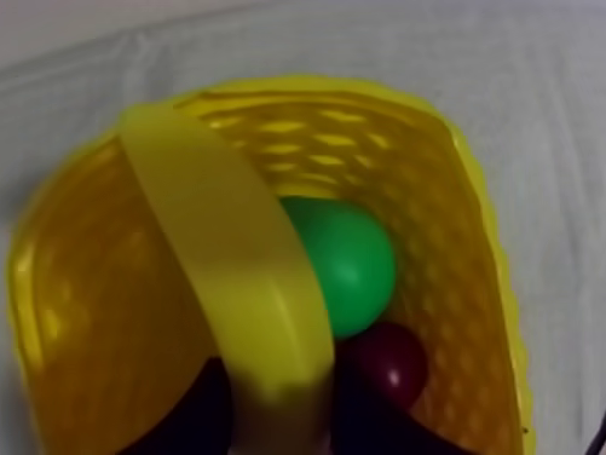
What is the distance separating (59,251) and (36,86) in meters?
0.188

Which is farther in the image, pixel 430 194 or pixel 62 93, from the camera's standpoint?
pixel 62 93

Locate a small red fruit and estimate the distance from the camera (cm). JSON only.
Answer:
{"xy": [387, 363], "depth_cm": 22.2}

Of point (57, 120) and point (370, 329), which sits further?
point (57, 120)

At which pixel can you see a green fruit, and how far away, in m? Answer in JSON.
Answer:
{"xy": [350, 259], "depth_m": 0.224}

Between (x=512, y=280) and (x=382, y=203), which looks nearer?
(x=382, y=203)

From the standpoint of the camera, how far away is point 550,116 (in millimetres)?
289

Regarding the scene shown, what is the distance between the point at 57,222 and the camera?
181 millimetres

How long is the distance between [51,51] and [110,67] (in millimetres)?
54

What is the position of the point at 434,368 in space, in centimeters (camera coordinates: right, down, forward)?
(6.7, 7.0, 22.0)

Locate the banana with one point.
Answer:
(220, 259)

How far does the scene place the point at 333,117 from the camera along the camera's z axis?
0.201 m

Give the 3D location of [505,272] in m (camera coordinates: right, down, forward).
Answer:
(0.081, 0.018, 0.174)

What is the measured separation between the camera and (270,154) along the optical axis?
0.713 ft

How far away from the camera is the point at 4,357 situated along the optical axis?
270mm

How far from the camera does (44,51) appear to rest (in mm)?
293

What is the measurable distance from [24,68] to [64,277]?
21.5cm

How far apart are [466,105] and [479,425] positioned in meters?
0.200

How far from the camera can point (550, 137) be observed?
0.287 m

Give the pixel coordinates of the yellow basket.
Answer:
(93, 315)

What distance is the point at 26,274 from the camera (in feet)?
0.567
